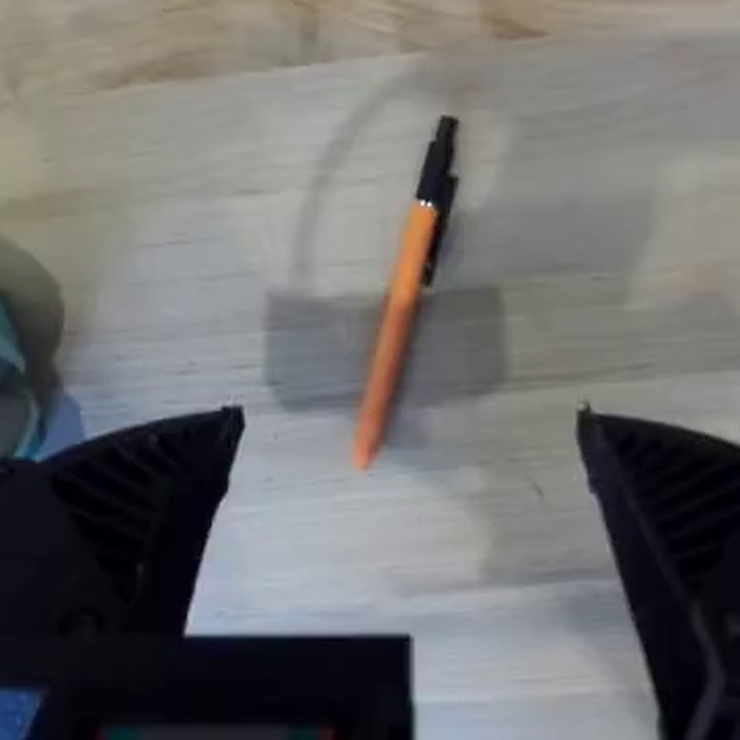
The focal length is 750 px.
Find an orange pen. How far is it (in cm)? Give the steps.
Pixel: (422, 239)
Endpoints: (360, 468), (455, 121)
Apparent size = √((455 - 360)² + (468 - 121)²) = 360 px
Physical size ≈ 14.5 cm
Distance = focal length × physical size / apparent size = 750 × 14.5 / 360 = 30.2 cm
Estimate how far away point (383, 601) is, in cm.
33.7
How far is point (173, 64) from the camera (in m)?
0.289
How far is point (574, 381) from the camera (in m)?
0.309
